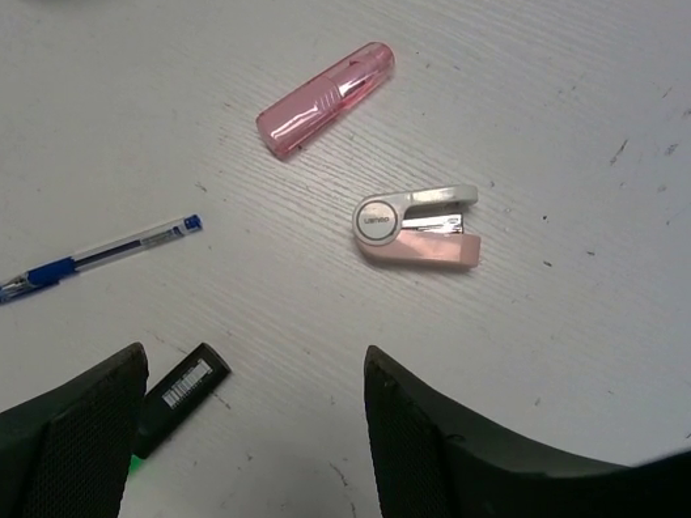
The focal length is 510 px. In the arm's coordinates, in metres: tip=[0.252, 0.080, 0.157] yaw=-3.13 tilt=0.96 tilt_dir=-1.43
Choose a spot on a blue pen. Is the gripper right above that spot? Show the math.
Blue pen: at (43, 277)
Spot straight below the gripper: (308, 344)
Error right in the picture ≈ -0.165 m
Error up in the picture ≈ 0.038 m
Picture right, in the arm's axes = (cos(yaw), sin(yaw)) = (cos(-3.13), sin(-3.13)) = (-1.000, -0.012)
Picture up, in the arm's axes = (-sin(yaw), cos(yaw)) = (0.012, -1.000)
Move = error right × picture right + error up × picture up = -0.165 × (-1.000, -0.012) + 0.038 × (0.012, -1.000) = (0.165, -0.036) m
Target = tip + move = (0.252, 0.080) + (0.165, -0.036) = (0.417, 0.044) m
Length of the move = √(0.165² + (-0.036)²) = 0.169 m
Lined up (within 0.02 m)? 0.169 ≥ 0.02, so no
